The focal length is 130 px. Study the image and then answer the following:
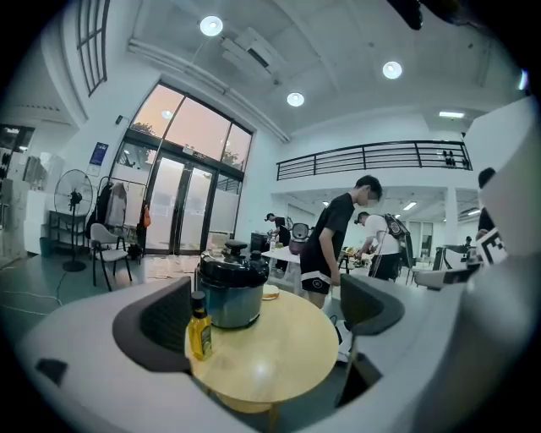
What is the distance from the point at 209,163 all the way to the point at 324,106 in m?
4.024

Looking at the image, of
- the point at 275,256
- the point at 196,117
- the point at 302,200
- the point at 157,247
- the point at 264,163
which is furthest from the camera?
the point at 302,200

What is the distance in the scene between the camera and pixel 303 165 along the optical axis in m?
4.160

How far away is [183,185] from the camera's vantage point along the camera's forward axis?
2.767m

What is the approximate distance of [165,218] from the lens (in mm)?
2512

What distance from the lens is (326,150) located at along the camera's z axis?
364.9cm

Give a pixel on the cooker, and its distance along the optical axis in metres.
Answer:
(230,292), 0.315 metres

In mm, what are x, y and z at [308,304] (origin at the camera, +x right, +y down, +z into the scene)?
(193, 443, 553)

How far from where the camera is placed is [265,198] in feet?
14.919

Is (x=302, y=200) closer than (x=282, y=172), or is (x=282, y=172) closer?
(x=282, y=172)

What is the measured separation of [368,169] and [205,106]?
16.285 ft

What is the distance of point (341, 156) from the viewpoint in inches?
131.20

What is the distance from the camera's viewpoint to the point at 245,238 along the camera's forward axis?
3.982 metres

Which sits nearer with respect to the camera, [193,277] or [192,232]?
[193,277]

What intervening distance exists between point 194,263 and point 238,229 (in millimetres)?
1661

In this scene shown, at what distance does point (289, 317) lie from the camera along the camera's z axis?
0.436 metres

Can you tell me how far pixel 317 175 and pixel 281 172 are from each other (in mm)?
1549

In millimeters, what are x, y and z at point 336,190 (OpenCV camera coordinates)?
(1958, -740, 3431)
